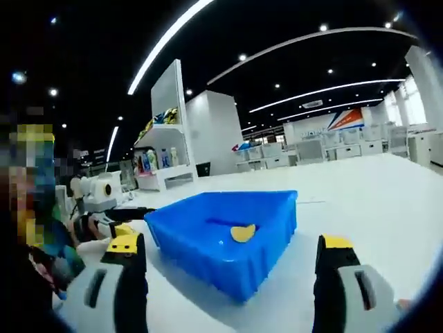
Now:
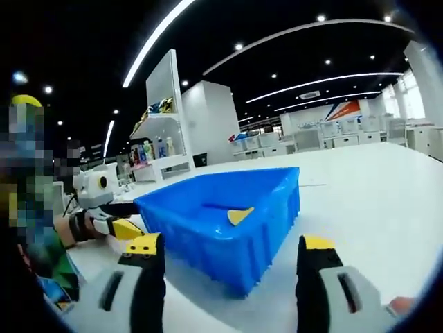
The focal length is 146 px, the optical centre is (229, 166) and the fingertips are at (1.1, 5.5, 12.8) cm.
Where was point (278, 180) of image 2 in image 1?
[278, 203]
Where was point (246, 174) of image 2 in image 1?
[247, 194]
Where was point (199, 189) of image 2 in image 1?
[202, 207]
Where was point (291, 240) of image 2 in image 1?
[287, 255]
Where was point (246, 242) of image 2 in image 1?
[246, 262]
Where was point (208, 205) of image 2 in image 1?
[211, 221]
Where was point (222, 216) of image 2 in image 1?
[225, 232]
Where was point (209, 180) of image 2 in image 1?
[212, 198]
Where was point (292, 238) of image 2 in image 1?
[288, 253]
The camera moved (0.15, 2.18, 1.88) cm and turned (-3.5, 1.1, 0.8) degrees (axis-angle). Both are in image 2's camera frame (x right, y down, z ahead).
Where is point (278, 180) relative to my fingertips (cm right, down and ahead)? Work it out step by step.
Same point in image 1: (278, 203)
Lens distortion: small
Corrected for the turn = (278, 203) rotated by (3.5, -1.1, -0.8) degrees = (275, 193)
Disparity in y = 193 - 180 = 13 px
Pixels from centre = 193 - 166 = 27 px
Depth = (focal length · move down - pixels from centre · move ahead) / disparity = (146 · 2.18 - 27 · 1.88) / 13 = (318.28 - 50.76) / 13 = 267.52 / 13 = 20.6 cm
Right of the camera ≈ 7.2 cm
Down from the camera ≈ 2.1 cm
Offset = (right, down, depth) - fingertips = (7.2, 2.1, 20.6) - (1.1, 5.5, 12.8) = (6.1, -3.4, 7.8) cm
If I closed now, would that point be between the fingertips? no
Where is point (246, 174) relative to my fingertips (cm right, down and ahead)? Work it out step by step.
Same point in image 1: (247, 194)
Lens distortion: small
Corrected for the turn = (247, 194) rotated by (3.5, -1.1, -0.8) degrees = (244, 185)
Disparity in y = 185 - 174 = 11 px
Pixels from centre = 185 - 166 = 19 px
Depth = (focal length · move down - pixels from centre · move ahead) / disparity = (146 · 2.18 - 19 · 1.88) / 11 = (318.28 - 35.72) / 11 = 282.56 / 11 = 25.7 cm
Right of the camera = (x - centre x) · depth / focal length = (246 - 229) · 25.7 / 146 = 3.0 cm
Down from the camera = (y - centre y) · depth / focal length = (174 - 166) · 25.7 / 146 = 1.4 cm
Offset = (right, down, depth) - fingertips = (3.0, 1.4, 25.7) - (1.1, 5.5, 12.8) = (1.9, -4.1, 12.9) cm
If I closed now, would that point be between the fingertips? no
